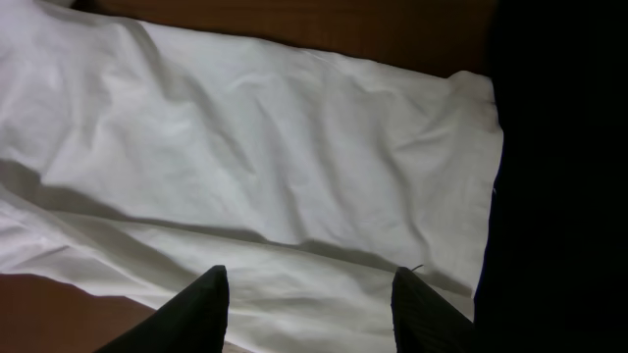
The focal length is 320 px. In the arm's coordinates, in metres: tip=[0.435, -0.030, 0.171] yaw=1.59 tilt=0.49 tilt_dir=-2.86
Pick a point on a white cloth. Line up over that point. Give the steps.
White cloth: pixel (287, 163)
Going straight down, the gripper lands at: (340, 225)
Gap right in the picture ≈ -0.047 m
Gap up in the picture ≈ 0.054 m
Picture right, in the arm's axes = (cos(yaw), sin(yaw)) = (cos(1.59), sin(1.59)) = (-0.019, 1.000)
Picture up, in the arm's axes = (-sin(yaw), cos(yaw)) = (-1.000, -0.019)
Move = gap right × picture right + gap up × picture up = -0.047 × (-0.019, 1.000) + 0.054 × (-1.000, -0.019) = (-0.053, -0.048) m
Goal = tip + move = (0.435, -0.030) + (-0.053, -0.048) = (0.382, -0.078) m
Length of the move = √((-0.053)² + (-0.048)²) = 0.072 m
Lined up to begin with (within 0.02 m)? 0.072 ≥ 0.02, so no
